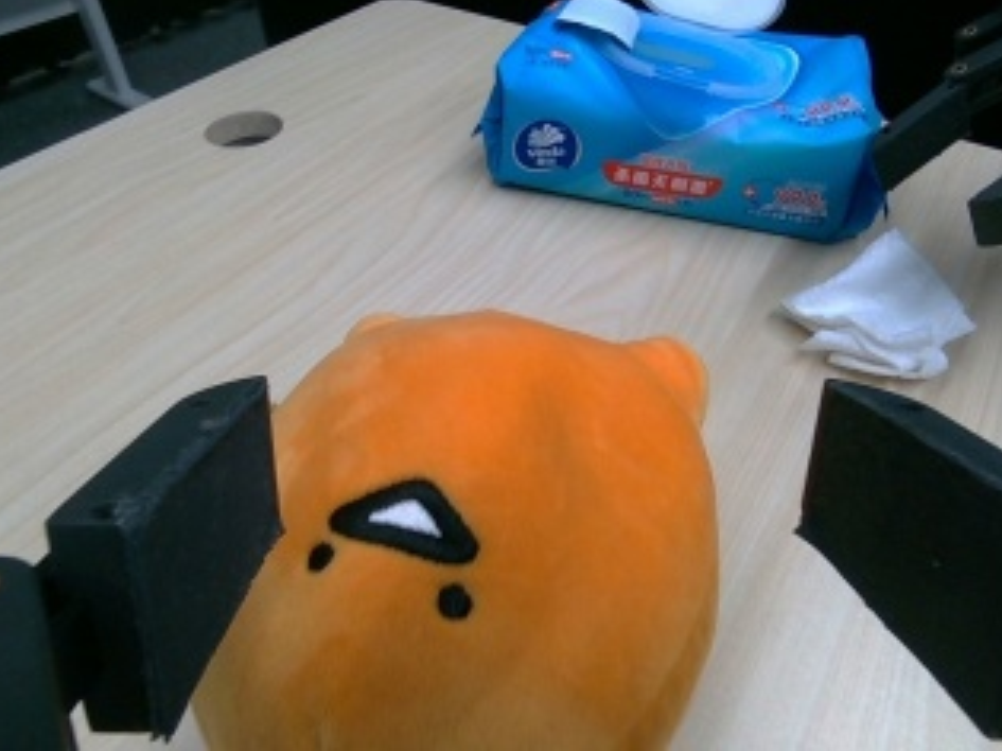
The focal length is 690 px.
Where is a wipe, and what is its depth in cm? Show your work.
Position in the image: (879, 307)
Opposite edges: (827, 361), (942, 282)
Span in pixels = sqrt((942 - 827)^2 + (361 - 282)^2) = 140 px
True span ≈ 5.8 cm
Distance = focal length * true span / span in pixels = 690 * 5.8 / 140 = 28.6 cm
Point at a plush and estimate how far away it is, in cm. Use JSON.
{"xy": [507, 513], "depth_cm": 12.9}
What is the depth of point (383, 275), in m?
0.341
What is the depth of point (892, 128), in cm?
27.4
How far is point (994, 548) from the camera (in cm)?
6.9
